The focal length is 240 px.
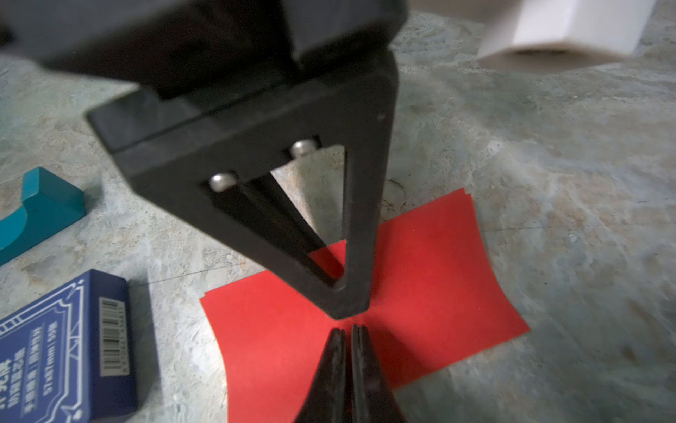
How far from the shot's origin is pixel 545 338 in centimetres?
9.0

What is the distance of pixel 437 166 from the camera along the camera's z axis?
136 millimetres

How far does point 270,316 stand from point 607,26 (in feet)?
0.440

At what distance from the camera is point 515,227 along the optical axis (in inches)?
4.44

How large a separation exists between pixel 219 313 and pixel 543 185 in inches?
6.55

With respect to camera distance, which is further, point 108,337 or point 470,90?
point 470,90

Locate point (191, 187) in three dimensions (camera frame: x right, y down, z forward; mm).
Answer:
(-37, -5, 57)

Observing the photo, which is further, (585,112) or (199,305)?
(585,112)

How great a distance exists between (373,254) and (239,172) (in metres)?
0.048

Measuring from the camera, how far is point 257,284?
4.01 inches

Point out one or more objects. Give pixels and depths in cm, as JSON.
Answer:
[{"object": "square paper", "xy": [432, 278], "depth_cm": 10.2}]

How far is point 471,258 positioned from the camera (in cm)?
10.5

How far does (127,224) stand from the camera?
0.470ft

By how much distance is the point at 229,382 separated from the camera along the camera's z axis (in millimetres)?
95

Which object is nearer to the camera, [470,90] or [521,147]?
[521,147]

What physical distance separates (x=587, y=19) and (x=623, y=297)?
0.099 metres

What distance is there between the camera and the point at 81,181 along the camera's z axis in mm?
166

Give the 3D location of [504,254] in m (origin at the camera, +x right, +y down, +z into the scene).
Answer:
(0.072, 0.019, 0.107)
